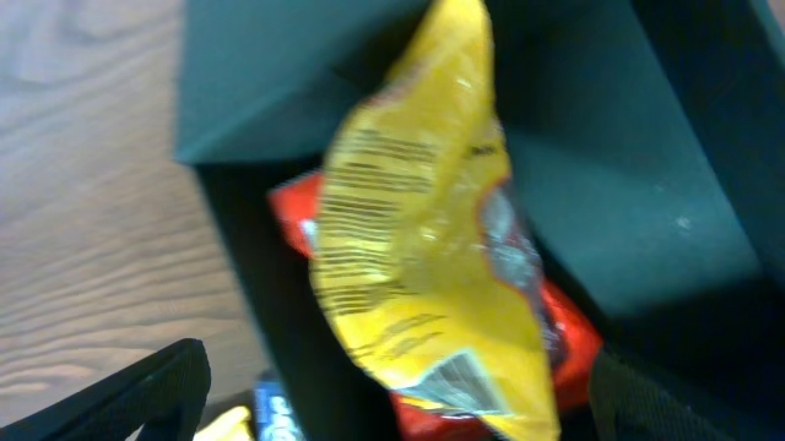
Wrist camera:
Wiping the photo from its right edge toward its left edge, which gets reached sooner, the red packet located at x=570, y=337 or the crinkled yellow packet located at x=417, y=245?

the red packet

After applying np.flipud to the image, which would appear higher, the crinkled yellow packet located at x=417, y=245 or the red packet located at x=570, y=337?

the red packet

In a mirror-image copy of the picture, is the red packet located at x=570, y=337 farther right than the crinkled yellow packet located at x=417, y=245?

no

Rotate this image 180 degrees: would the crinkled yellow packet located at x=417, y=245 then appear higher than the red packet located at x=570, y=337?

no

